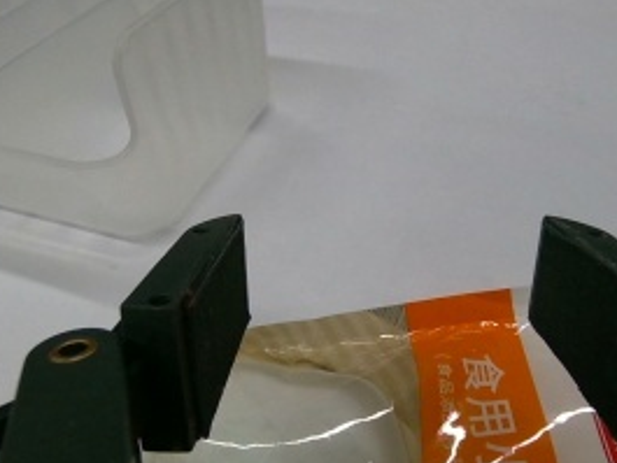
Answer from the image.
For the spot at pixel column 420, row 61 and the spot at pixel column 594, row 103, how much farther from the camera is the first, in centimeters? Number only. 5.0
For the spot at pixel column 410, row 117 and the spot at pixel column 441, row 445, how much farther from the camera is the first, in centimeters? Number only. 13.9
For the spot at pixel column 469, row 61 and the spot at pixel column 26, row 236, how much farther from the camera is the first, in centimeters? Number only. 5.9
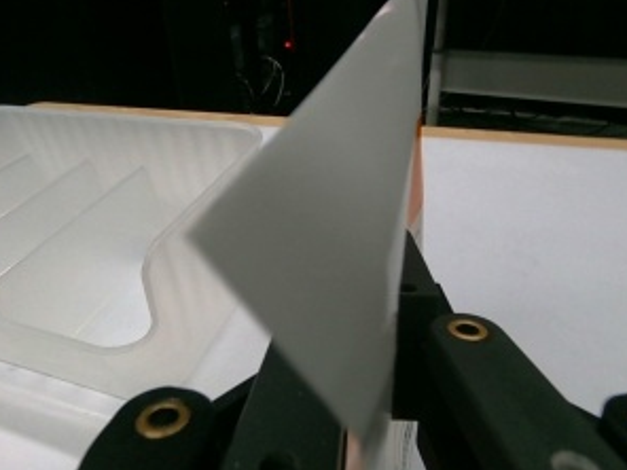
For the spot at pixel column 492, row 39 and the spot at pixel column 41, row 335, how much farther from the camera is the first, in centimeters? Number only. 143.3
For the spot at pixel column 75, row 51 and the spot at pixel column 162, row 259, how much farther from the camera is the first, in centimeters? Number only. 119.8
